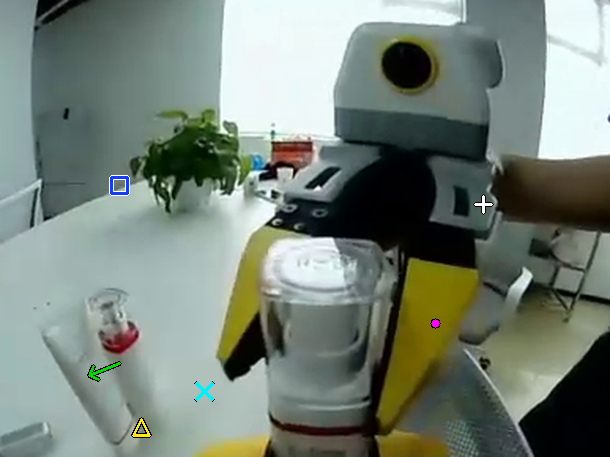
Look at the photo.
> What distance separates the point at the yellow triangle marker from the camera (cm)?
30.2cm
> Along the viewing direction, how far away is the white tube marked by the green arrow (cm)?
22.2cm
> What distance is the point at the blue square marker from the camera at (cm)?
280.4cm
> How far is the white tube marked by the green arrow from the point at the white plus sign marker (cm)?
30.8cm
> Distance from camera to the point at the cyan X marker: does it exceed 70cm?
no
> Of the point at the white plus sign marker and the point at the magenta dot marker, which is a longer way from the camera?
the point at the white plus sign marker
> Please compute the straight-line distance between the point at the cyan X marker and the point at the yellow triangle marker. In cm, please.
9.7cm
